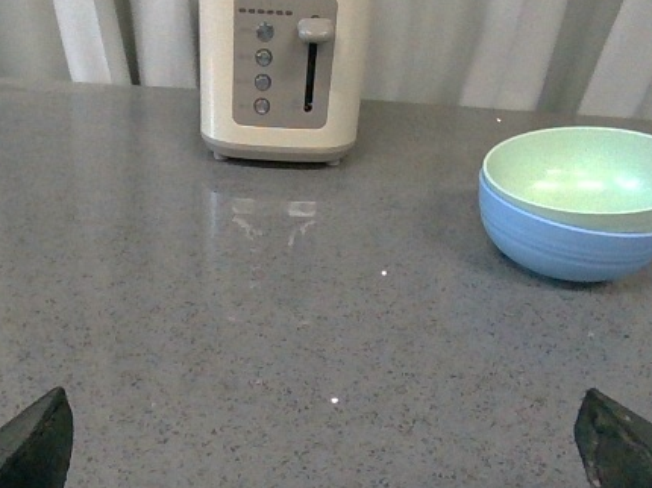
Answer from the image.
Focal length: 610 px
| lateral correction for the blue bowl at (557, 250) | right |
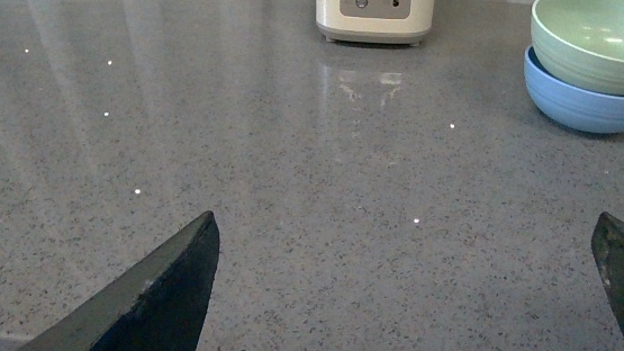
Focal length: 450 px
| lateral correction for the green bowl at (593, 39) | right |
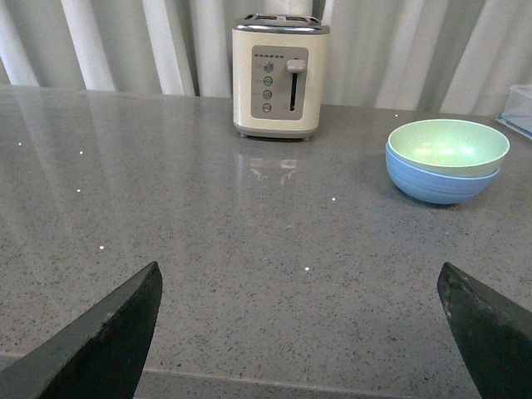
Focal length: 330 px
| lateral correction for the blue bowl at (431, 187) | right |
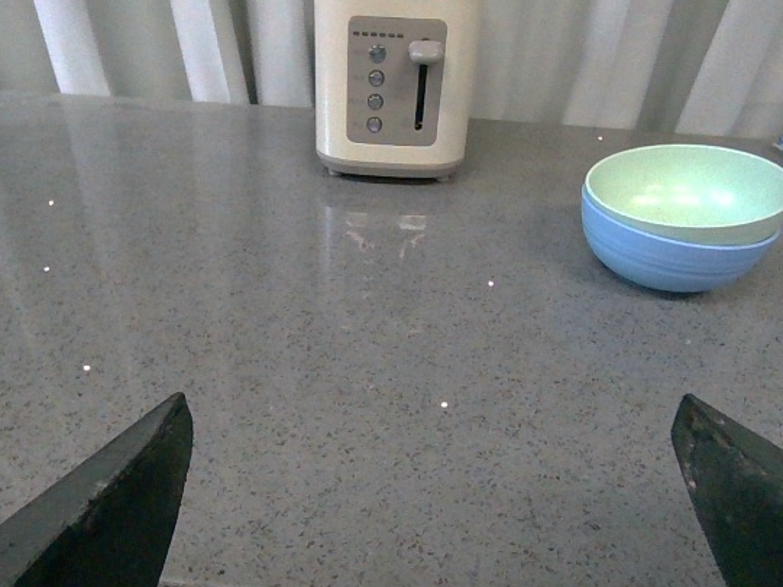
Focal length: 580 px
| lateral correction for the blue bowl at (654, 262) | right |
